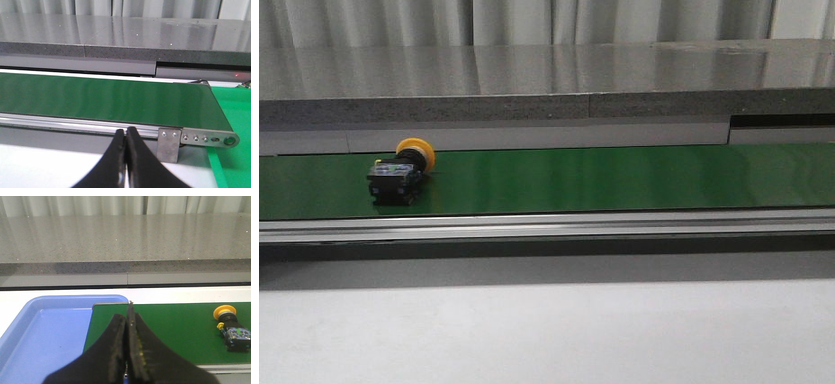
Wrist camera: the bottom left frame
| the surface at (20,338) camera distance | 42.5 centimetres |
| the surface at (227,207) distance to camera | 111.7 centimetres |
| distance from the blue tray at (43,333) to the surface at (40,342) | 2.7 centimetres |
